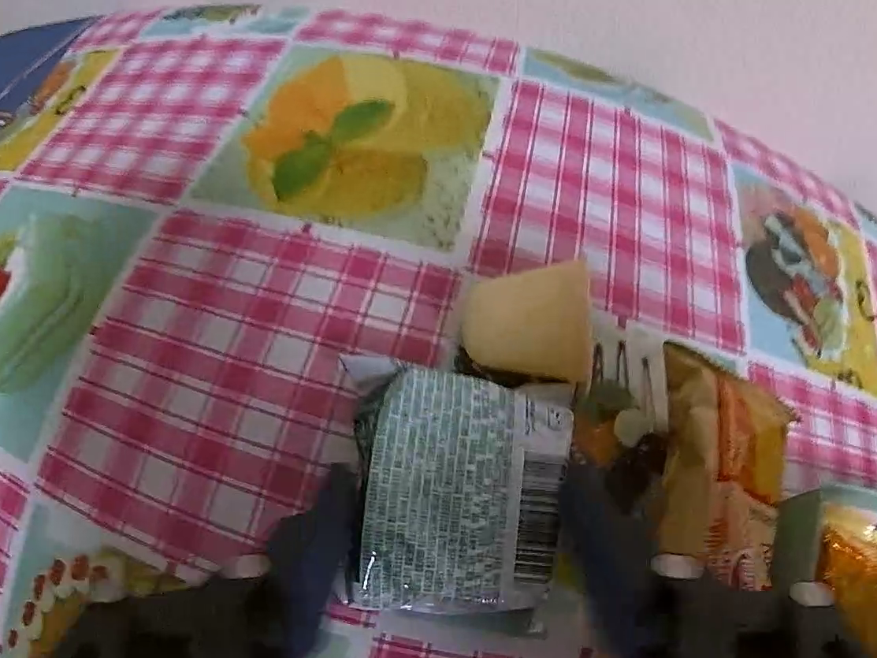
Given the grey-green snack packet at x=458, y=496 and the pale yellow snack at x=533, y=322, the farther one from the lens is the pale yellow snack.
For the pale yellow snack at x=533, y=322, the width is 37 millimeters.
